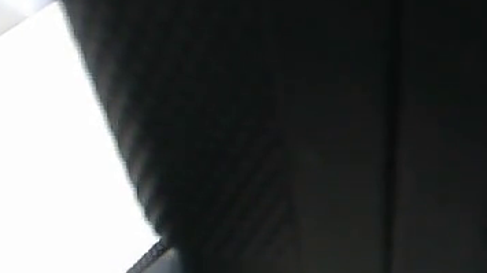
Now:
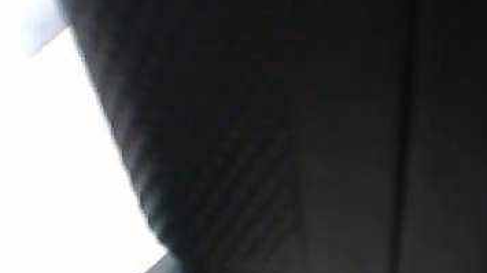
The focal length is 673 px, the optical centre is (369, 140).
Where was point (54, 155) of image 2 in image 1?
[85, 103]
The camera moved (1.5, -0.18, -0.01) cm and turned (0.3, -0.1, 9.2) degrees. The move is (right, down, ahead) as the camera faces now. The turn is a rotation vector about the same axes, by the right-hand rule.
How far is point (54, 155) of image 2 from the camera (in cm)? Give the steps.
Match in image 1: (85, 103)
Lens distortion: small
With the camera's turn undone = (85, 103) rotated by (-0.3, 0.1, -9.2) degrees = (84, 152)
Parallax in x = 84 - 54 = 30 px
Pixels from centre = 84 - 369 = -285 px
Depth = (focal length * move right - pixels from centre * move ahead) / parallax = (673 * 1.5 - (-285) * (-0.01)) / 30 = (1009.5 - 2.85) / 30 = 1006.65 / 30 = 33.6 cm
